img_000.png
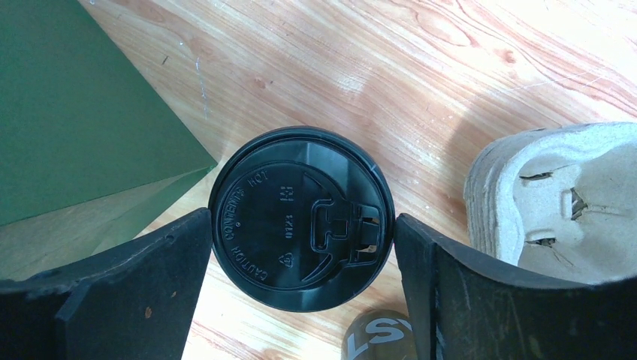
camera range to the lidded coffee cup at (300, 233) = 14.0 cm
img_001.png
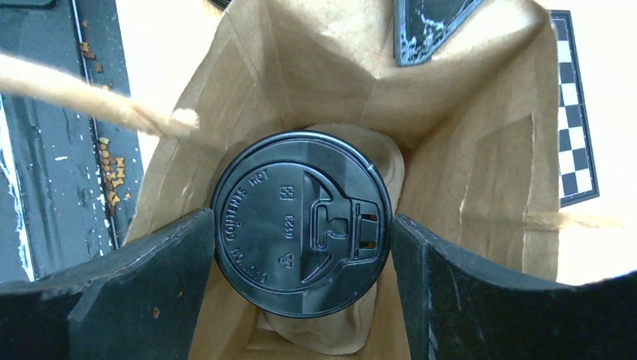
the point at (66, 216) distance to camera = 29.3 cm
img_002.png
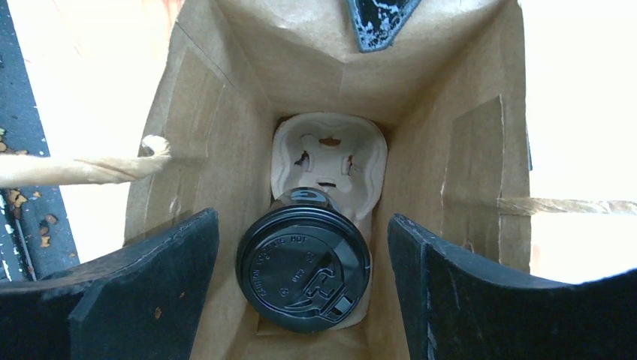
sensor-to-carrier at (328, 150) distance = 28.2 cm
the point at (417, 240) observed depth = 10.4 cm
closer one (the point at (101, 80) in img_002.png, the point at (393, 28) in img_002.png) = the point at (393, 28) in img_002.png
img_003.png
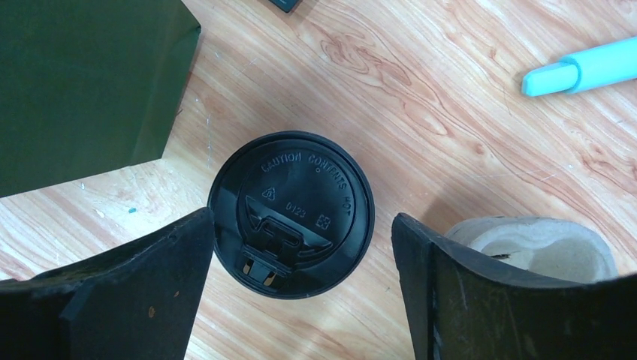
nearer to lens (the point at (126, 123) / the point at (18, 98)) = the point at (18, 98)
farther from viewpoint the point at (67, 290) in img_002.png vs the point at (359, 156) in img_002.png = the point at (359, 156) in img_002.png
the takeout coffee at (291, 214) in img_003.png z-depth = 15.9 cm
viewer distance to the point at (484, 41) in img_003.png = 27.3 cm
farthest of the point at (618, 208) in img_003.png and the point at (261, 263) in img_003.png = the point at (618, 208) in img_003.png
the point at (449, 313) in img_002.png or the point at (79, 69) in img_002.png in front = the point at (449, 313) in img_002.png
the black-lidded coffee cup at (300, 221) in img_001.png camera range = 14.3 cm
